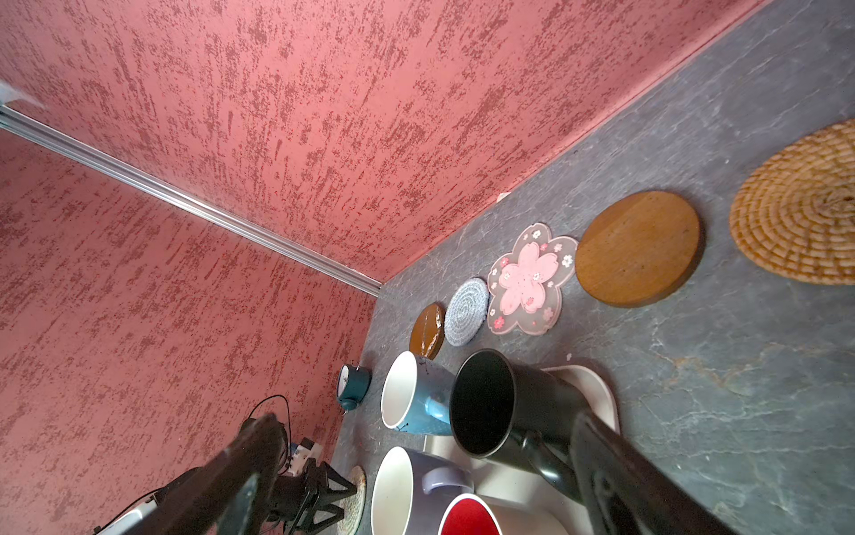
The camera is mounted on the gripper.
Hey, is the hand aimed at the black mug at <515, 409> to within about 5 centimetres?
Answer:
No.
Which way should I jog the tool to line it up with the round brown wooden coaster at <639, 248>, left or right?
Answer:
Right.
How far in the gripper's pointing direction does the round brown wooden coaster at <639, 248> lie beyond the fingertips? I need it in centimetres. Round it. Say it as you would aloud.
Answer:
Nineteen centimetres.
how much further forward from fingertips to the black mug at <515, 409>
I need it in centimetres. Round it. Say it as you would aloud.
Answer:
Nine centimetres.
